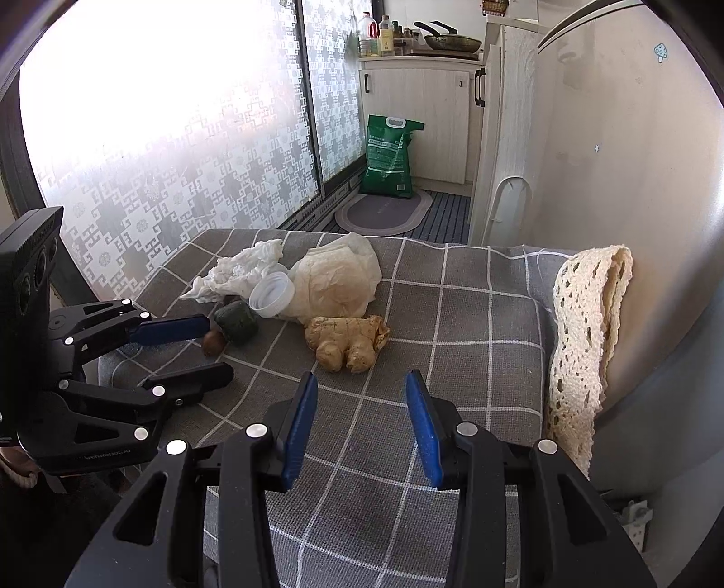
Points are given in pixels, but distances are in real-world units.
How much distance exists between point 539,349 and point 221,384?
180 mm

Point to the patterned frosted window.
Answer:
(180, 149)

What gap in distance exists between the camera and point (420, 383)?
0.344 feet

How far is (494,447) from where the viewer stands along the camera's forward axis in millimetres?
65

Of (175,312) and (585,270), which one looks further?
(175,312)

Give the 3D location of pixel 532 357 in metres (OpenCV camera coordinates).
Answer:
(0.092, 0.028, 0.127)

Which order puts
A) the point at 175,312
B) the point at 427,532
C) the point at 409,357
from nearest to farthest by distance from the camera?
the point at 427,532, the point at 409,357, the point at 175,312

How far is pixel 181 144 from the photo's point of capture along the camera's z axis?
44.2 centimetres

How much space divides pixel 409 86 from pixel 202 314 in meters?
1.335

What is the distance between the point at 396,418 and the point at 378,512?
48 mm

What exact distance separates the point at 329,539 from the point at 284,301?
0.130 metres

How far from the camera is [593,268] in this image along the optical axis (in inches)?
3.52

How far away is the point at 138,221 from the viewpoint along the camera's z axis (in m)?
0.411

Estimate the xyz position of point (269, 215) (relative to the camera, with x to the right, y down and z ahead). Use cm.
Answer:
(-29.2, -28.5, 81.6)

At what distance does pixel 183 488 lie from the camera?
48 millimetres

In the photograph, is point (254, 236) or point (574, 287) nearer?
point (574, 287)

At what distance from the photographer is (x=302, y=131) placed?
83.4 centimetres

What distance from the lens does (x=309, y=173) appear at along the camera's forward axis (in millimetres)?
955
